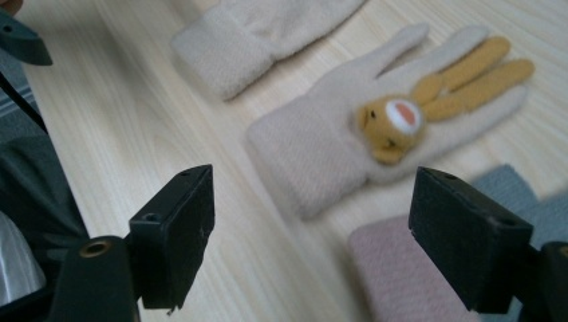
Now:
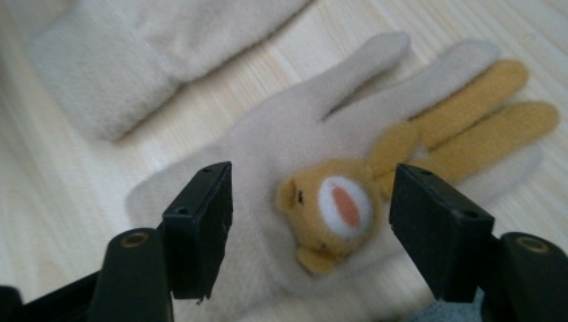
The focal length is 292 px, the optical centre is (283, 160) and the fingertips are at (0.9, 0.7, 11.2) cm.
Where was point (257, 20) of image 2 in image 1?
[323, 21]
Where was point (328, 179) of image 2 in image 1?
[390, 101]
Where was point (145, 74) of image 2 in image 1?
[254, 52]
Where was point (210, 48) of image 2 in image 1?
[295, 38]
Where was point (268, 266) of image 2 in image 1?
[354, 161]
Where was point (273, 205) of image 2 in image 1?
[351, 127]
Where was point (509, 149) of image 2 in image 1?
[505, 87]
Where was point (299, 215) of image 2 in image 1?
[372, 126]
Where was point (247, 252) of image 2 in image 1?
[338, 154]
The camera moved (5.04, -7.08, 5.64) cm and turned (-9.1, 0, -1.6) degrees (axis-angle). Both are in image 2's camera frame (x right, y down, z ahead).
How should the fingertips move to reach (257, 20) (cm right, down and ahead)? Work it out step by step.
In image 1: (323, 21)
Lens distortion: small
Corrected for the turn = (323, 21) rotated by (9.1, 0, 1.6) degrees = (332, -40)
Disparity in x = 332 - 257 = 75 px
Pixels from centre = 332 - 283 = 49 px
Depth = (focal length * move right - pixels from centre * move ahead) / disparity = (292 * 5.04 - 49 * 5.64) / 75 = (1471.68 - 276.36) / 75 = 1195.32 / 75 = 15.9 cm
Right of the camera = (x - centre x) * depth / focal length = (257 - 283) * 15.9 / 292 = -1.4 cm
Down from the camera = (y - centre y) * depth / focal length = (20 - 160) * 15.9 / 292 = -7.6 cm
Offset = (right, down, depth) - fingertips = (-1.4, -7.6, 15.9) - (0.9, 0.7, 11.2) = (-2.3, -8.3, 4.7) cm
Would closing now pinch that exact spot? no
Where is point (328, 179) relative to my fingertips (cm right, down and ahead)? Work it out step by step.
In image 1: (390, 101)
Lens distortion: small
Corrected for the turn = (390, 101) rotated by (9.1, 0, 1.6) degrees = (397, 54)
Disparity in y = 54 - 179 = -125 px
Pixels from centre = 54 - 160 = -106 px
Depth = (focal length * move down - pixels from centre * move ahead) / disparity = (292 * (-7.08) - (-106) * 5.64) / (-125) = (-2067.36 - (-597.84)) / (-125) = -1469.52 / (-125) = 11.8 cm
Right of the camera = (x - centre x) * depth / focal length = (328 - 283) * 11.8 / 292 = 1.8 cm
Down from the camera = (y - centre y) * depth / focal length = (179 - 160) * 11.8 / 292 = 0.8 cm
Offset = (right, down, depth) - fingertips = (1.8, 0.8, 11.8) - (0.9, 0.7, 11.2) = (0.9, 0.1, 0.6) cm
Would closing now pinch that exact spot? maybe
